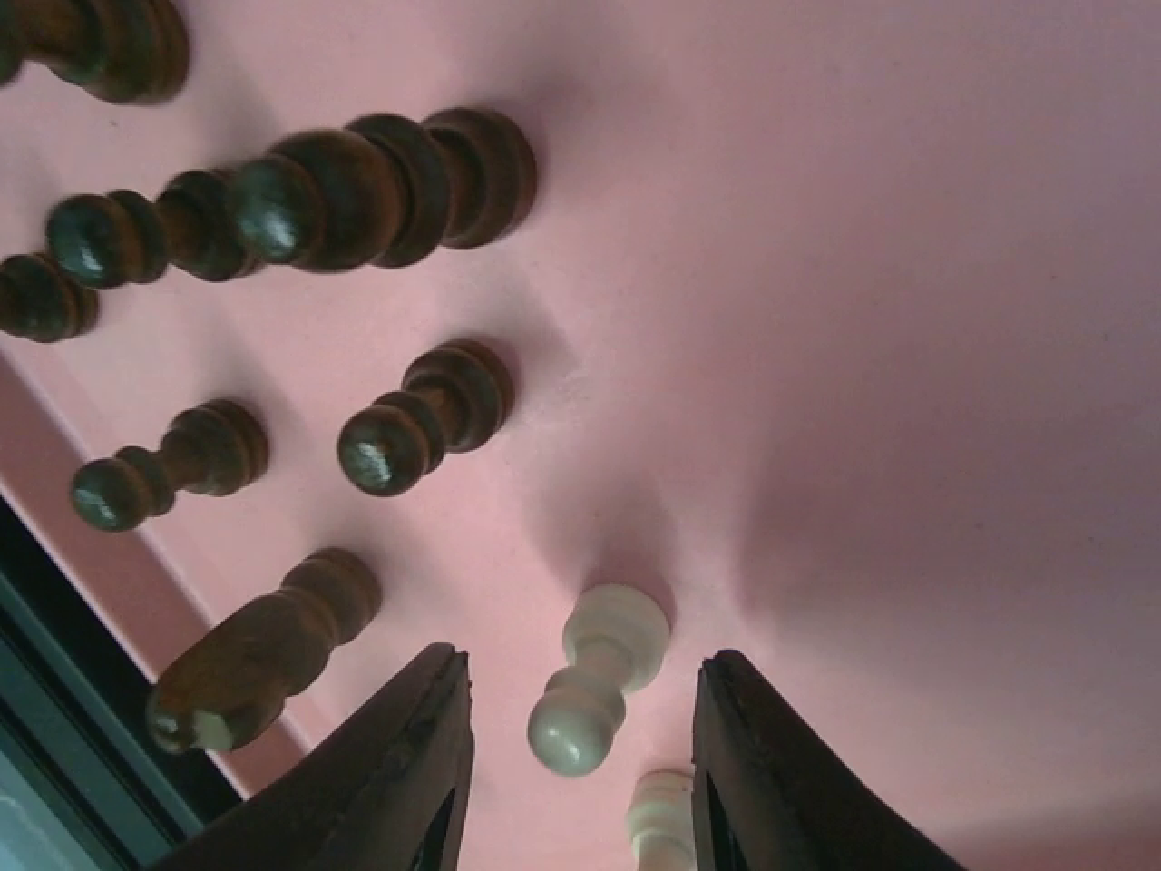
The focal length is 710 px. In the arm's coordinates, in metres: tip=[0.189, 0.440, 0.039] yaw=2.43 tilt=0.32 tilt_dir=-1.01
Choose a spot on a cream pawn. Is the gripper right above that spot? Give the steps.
Cream pawn: pixel (597, 690)
Going straight down, the gripper lands at: (589, 686)
Gap right in the picture ≈ 0.002 m
Gap up in the picture ≈ 0.001 m
Picture right, in the arm's axes = (cos(yaw), sin(yaw)) = (cos(2.43), sin(2.43)) = (-0.757, 0.653)
Picture up, in the arm's axes = (-sin(yaw), cos(yaw)) = (-0.653, -0.757)
Move = gap right · picture right + gap up · picture up = 0.002 · (-0.757, 0.653) + 0.001 · (-0.653, -0.757) = (-0.002, 0.001) m
Target = tip + move = (0.189, 0.440) + (-0.002, 0.001) = (0.187, 0.441) m
Distance to move = √((-0.002)² + 0.001²) = 0.002 m
Lined up (within 0.02 m)? 0.002 < 0.02, so yes
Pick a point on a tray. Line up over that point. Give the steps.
Tray: pixel (944, 273)
Going straight down, the gripper lands at: (589, 686)
Gap right in the picture ≈ 0.037 m
Gap up in the picture ≈ 0.053 m
Picture right, in the arm's axes = (cos(yaw), sin(yaw)) = (cos(2.43), sin(2.43)) = (-0.757, 0.653)
Picture up, in the arm's axes = (-sin(yaw), cos(yaw)) = (-0.653, -0.757)
Move = gap right · picture right + gap up · picture up = 0.037 · (-0.757, 0.653) + 0.053 · (-0.653, -0.757) = (-0.063, -0.016) m
Target = tip + move = (0.189, 0.440) + (-0.063, -0.016) = (0.126, 0.424) m
Distance to move = √((-0.063)² + (-0.016)²) = 0.065 m
Already lined up (within 0.02 m)? 0.065 ≥ 0.02, so no
